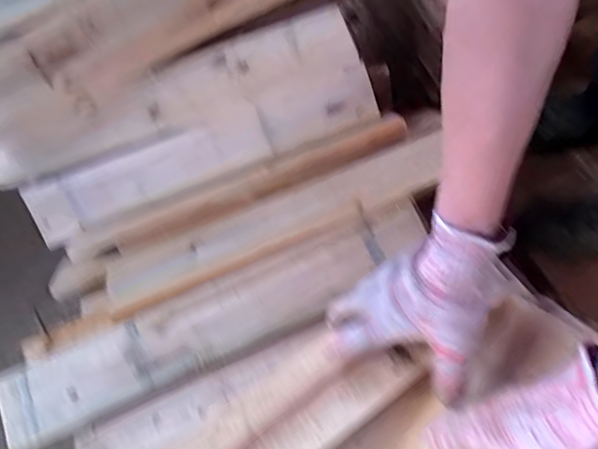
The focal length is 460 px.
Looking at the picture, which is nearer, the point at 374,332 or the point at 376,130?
the point at 374,332

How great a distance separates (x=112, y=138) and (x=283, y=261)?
0.299m

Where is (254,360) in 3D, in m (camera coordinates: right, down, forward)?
(-0.047, 0.146, 0.504)

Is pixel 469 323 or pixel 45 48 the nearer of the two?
pixel 469 323

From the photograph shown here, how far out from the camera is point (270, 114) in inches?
24.89

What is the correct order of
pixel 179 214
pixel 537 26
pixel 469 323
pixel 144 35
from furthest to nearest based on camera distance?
1. pixel 179 214
2. pixel 144 35
3. pixel 469 323
4. pixel 537 26

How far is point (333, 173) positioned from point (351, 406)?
0.305 meters

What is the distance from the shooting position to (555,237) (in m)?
0.694

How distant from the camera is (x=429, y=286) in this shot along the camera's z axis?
36.2 centimetres

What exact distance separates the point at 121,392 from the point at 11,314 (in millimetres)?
1947

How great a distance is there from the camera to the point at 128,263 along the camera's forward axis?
63.2cm

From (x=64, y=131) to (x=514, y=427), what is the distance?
2.068ft

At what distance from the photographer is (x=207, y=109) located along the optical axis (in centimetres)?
61.7

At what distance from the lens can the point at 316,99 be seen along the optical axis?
63.1 centimetres

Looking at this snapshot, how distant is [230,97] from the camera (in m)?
0.613

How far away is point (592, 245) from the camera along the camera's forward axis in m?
0.663

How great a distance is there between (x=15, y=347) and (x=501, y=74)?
7.866ft

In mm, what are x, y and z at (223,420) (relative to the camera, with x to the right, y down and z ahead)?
(-72, 191, 456)

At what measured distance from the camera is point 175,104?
24.30 inches

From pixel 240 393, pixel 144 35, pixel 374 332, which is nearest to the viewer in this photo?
pixel 374 332

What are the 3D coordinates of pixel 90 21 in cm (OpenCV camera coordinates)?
(-25.5, -25.0, 58.6)

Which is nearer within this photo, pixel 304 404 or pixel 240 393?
pixel 304 404

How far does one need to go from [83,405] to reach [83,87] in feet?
1.288
